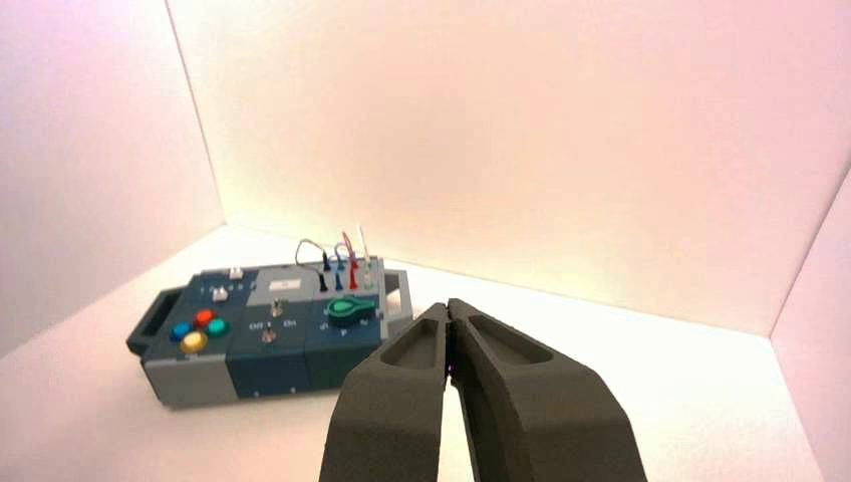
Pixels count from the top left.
**Question:** Could you work out the distance between the box at (265, 366) and the bottom switch at (269, 334)?
**Answer:** 44 millimeters.

